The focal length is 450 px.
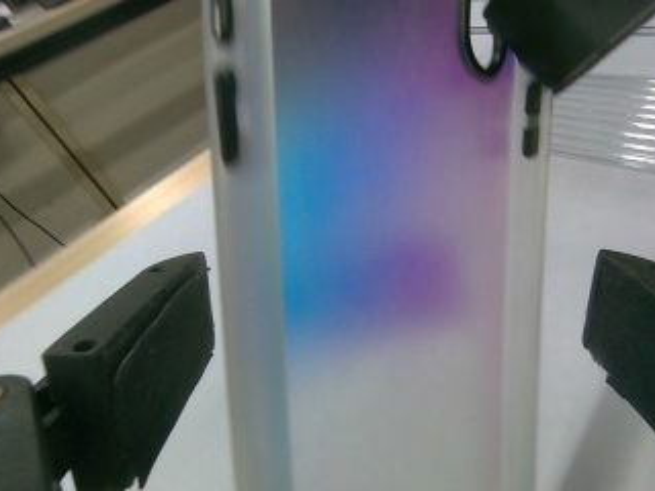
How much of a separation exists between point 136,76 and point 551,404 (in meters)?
1.445

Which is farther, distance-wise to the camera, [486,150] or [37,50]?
[37,50]

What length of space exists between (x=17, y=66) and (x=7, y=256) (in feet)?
1.598

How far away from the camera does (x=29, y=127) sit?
119.6 cm

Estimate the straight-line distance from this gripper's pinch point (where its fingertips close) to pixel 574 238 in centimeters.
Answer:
13.6

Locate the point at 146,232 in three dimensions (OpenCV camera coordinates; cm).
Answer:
(-13.4, -1.0, 33.8)

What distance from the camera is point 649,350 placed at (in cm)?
7.2

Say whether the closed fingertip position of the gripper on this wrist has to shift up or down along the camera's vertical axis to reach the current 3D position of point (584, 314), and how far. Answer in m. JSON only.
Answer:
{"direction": "down", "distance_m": 0.021}

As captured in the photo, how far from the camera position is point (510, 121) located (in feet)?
0.294

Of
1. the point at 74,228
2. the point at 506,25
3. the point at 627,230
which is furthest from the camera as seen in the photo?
the point at 74,228

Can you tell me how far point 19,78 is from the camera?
1156 millimetres

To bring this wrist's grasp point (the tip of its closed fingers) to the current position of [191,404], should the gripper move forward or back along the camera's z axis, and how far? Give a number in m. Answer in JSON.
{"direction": "forward", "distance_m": 0.098}

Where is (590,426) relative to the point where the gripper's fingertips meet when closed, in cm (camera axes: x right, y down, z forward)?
(7.3, 5.4, 3.3)

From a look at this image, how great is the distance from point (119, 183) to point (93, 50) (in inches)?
14.74

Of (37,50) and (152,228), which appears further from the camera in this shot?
(37,50)

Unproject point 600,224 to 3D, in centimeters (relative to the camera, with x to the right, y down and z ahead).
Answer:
(13.2, -1.0, 20.5)

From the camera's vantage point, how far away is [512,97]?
3.47 inches

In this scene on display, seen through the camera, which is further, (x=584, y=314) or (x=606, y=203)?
(x=606, y=203)

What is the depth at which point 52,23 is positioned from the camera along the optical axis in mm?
1128

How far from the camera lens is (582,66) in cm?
7.8

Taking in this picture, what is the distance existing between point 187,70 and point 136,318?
1.510 m

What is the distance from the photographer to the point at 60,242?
1.315 meters

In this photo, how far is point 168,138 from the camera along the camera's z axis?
1447 mm

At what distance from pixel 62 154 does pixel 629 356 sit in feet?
4.739

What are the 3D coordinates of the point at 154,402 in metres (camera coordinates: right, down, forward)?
(-0.028, 0.025, 0.074)

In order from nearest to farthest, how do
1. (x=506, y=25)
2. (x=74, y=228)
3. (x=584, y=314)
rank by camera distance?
1. (x=506, y=25)
2. (x=584, y=314)
3. (x=74, y=228)

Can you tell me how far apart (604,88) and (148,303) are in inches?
12.51
